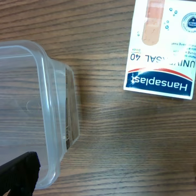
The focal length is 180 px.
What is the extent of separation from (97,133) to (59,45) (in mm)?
135

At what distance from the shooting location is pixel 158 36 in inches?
7.45

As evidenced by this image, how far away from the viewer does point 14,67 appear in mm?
275

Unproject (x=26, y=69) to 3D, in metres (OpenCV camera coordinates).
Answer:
(-0.102, -0.042, 0.270)

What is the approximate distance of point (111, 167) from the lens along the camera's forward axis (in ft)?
0.84

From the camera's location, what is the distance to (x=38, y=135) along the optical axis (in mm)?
276

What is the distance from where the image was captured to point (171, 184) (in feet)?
0.78

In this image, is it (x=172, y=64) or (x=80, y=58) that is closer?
(x=172, y=64)

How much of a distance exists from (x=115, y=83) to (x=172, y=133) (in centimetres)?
10.3

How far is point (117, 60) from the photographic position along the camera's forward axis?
0.784ft

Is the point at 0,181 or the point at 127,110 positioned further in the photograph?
the point at 127,110

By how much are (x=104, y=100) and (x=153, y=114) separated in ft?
0.23

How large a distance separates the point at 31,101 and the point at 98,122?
0.10 m

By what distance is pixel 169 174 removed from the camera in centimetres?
23.7

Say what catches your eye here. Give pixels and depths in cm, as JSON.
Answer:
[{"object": "retail plaster box", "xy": [165, 49], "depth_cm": 18.7}]

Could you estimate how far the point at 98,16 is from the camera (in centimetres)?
24.0

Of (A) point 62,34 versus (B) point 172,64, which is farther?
(A) point 62,34

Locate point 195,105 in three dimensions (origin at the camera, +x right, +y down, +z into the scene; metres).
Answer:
(0.130, 0.010, 0.220)
